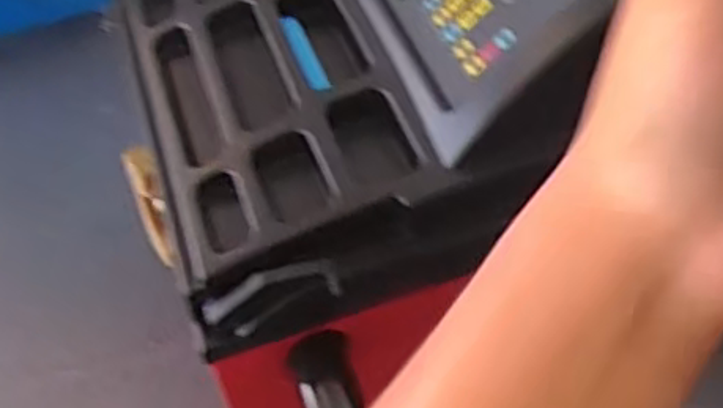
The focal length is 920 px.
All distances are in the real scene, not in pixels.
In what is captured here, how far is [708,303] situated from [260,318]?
0.749 m

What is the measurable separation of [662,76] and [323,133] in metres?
0.774

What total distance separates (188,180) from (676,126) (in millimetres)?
834

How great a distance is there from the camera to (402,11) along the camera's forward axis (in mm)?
1051

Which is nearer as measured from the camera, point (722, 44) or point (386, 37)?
point (722, 44)

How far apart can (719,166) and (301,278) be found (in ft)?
2.489

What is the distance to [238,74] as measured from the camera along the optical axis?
107.1cm

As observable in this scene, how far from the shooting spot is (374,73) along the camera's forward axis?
102.9 cm

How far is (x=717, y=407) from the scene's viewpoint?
1460 mm

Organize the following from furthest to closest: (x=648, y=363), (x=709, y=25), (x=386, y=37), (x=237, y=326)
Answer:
(x=386, y=37) → (x=237, y=326) → (x=648, y=363) → (x=709, y=25)

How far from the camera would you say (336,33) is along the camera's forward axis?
3.534 feet

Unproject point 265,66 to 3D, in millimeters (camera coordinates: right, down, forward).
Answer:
(-112, -160, 1062)

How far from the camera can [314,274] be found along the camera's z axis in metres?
0.950

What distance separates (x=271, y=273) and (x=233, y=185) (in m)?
0.104

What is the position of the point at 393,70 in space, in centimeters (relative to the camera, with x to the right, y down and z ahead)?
(3.5, -15.0, 102.1)

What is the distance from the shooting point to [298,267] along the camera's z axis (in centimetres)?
94.0

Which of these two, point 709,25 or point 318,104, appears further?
point 318,104

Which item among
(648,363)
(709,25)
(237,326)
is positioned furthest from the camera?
(237,326)

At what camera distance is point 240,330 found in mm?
940

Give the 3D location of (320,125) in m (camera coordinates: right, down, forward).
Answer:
(-0.044, -0.084, 0.973)

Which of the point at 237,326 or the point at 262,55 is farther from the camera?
the point at 262,55

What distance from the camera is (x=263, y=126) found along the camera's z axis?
99.6 centimetres

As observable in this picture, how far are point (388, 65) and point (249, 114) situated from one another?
165 millimetres
